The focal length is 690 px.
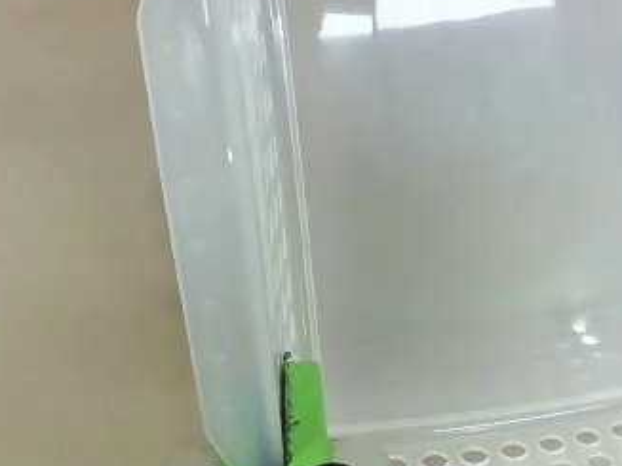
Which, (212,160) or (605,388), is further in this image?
(605,388)

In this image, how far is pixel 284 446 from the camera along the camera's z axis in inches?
4.65

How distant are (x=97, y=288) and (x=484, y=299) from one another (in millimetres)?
118

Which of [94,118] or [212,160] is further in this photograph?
[94,118]

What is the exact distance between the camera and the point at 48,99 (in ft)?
0.617

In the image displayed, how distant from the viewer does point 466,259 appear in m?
0.204

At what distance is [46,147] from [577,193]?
0.158 m

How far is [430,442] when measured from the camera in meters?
0.210

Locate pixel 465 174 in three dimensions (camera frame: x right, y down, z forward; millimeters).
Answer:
(45, -17, 197)

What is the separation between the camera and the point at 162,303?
205 millimetres

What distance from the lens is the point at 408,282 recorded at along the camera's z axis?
207mm

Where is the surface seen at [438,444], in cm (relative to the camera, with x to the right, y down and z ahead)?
(4.1, 6.6, 20.8)

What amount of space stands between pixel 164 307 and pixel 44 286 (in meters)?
0.039

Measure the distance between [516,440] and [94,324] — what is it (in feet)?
0.448

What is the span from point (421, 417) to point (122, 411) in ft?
0.320

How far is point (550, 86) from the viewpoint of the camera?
18.6 cm

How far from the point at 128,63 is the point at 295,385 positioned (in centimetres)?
10.6

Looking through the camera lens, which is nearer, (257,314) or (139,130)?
(257,314)

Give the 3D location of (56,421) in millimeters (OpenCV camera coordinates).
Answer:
(-86, 66, 219)

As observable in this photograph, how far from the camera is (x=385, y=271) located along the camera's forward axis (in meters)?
0.206

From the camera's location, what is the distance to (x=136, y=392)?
0.214 m
